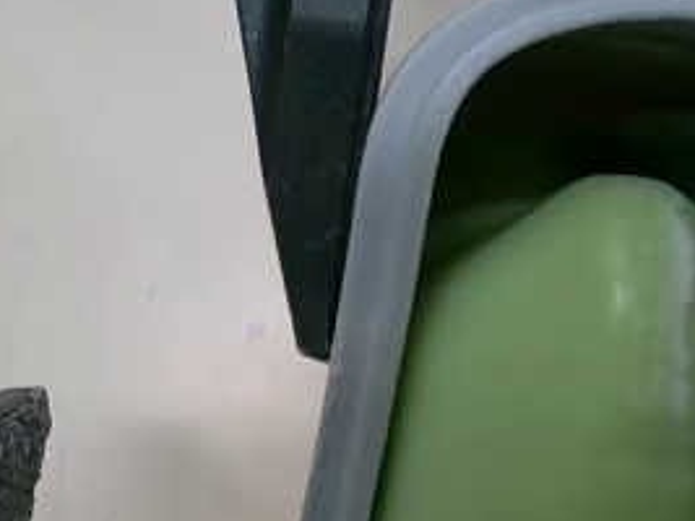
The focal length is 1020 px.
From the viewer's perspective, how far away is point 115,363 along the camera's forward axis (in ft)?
0.414

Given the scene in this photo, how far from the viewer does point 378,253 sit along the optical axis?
0.064 metres

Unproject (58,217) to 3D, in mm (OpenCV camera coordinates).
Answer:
(-37, -6, 131)

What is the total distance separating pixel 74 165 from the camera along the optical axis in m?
0.132

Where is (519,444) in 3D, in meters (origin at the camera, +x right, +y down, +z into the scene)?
(0.010, 0.011, 0.061)

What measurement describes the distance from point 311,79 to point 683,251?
0.092 ft

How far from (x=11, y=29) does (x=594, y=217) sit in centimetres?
9.7

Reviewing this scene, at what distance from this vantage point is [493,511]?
61 mm

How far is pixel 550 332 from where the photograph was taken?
6.2cm

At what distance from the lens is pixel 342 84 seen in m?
0.073

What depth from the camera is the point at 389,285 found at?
6.4 centimetres

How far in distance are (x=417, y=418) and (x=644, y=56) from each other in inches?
1.10

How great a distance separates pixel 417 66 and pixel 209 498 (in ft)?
0.231

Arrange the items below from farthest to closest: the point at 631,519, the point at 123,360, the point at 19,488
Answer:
the point at 123,360
the point at 19,488
the point at 631,519

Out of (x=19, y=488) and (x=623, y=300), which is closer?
(x=623, y=300)

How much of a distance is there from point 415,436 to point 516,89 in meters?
0.025

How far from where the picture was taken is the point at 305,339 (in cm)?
7.9

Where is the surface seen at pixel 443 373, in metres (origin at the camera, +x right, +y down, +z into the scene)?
(0.006, 0.007, 0.064)

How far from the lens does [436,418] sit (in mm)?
63

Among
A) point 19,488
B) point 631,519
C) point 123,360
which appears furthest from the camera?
point 123,360

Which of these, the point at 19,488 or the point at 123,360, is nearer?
the point at 19,488
